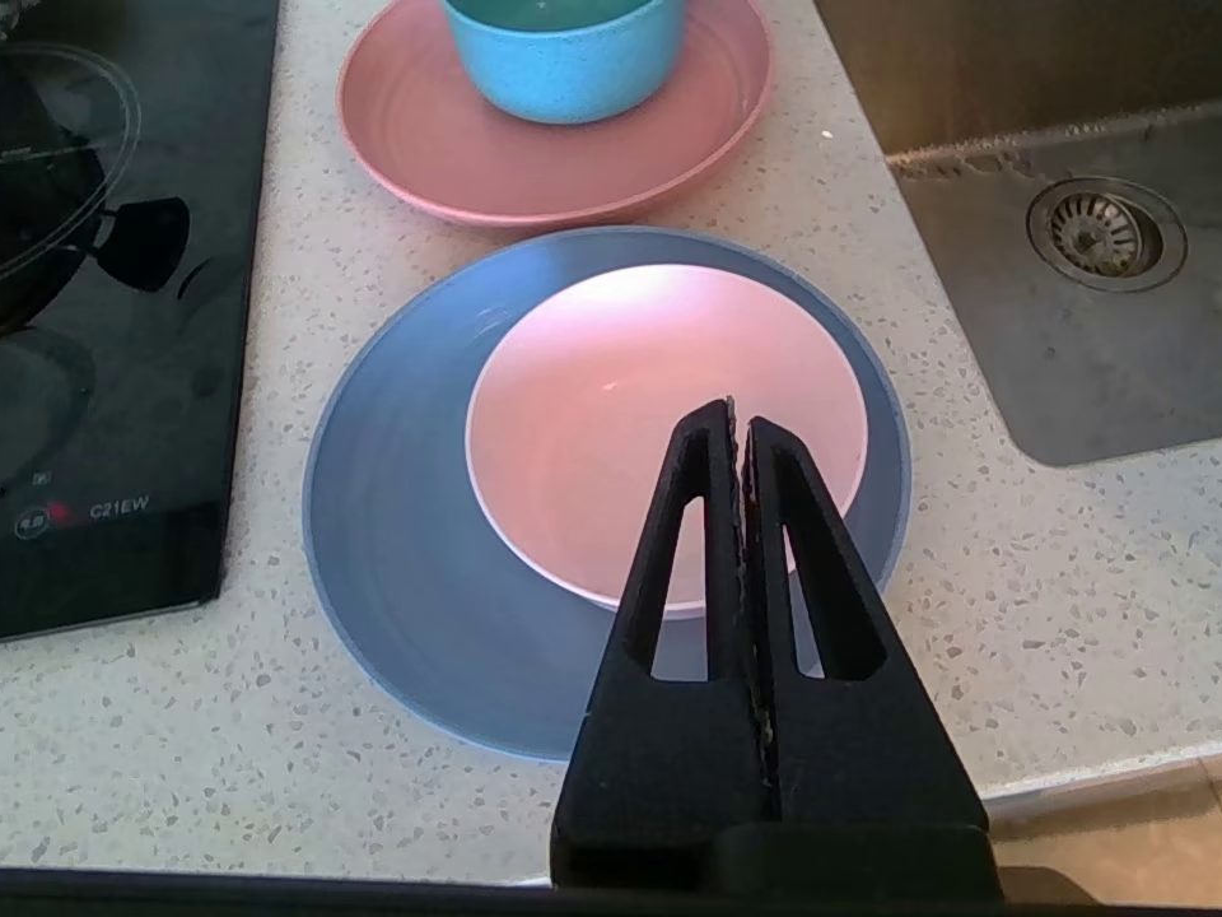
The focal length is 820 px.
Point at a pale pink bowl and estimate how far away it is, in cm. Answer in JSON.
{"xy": [648, 420], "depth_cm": 28.9}
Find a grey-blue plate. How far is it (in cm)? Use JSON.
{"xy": [392, 562], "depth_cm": 27.0}
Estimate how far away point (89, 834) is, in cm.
24.8
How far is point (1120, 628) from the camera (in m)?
0.261
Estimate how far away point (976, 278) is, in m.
0.609
